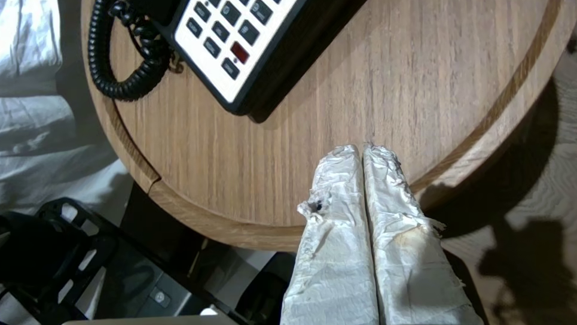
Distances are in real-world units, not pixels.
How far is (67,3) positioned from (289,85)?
0.372m

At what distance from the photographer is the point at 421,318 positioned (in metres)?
0.069

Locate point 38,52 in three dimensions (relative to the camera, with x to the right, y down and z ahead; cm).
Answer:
(-30.2, -13.3, 50.4)

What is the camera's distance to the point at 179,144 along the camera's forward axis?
332 mm

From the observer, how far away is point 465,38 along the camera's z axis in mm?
220

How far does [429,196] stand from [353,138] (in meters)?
0.062

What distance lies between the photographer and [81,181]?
665 millimetres

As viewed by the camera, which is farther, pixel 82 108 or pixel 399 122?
pixel 82 108

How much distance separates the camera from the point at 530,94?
196 mm

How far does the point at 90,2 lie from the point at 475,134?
1.216 ft

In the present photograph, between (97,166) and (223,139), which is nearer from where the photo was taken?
(223,139)

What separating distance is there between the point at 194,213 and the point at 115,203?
481mm

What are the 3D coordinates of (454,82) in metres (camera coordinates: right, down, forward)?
(0.099, -0.048, 0.221)

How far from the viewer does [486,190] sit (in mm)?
727

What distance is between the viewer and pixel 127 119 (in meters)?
0.368

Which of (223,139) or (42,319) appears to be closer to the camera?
(223,139)

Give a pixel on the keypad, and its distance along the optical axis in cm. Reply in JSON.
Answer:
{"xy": [241, 11], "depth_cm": 25.3}

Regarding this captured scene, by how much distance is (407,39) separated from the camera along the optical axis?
0.237 m
